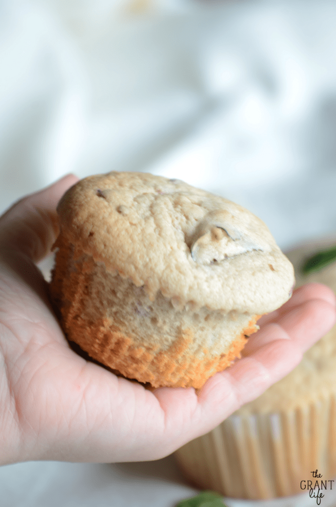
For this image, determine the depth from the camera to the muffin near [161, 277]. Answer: 8.1 inches
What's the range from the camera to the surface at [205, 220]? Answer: 8.7 inches
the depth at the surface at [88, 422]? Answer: 8.5 inches
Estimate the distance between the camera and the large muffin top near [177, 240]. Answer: 8.4 inches
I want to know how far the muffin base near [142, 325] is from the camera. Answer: 8.6 inches
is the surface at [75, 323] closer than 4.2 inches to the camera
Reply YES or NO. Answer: NO
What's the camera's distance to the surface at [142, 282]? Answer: 8.1 inches
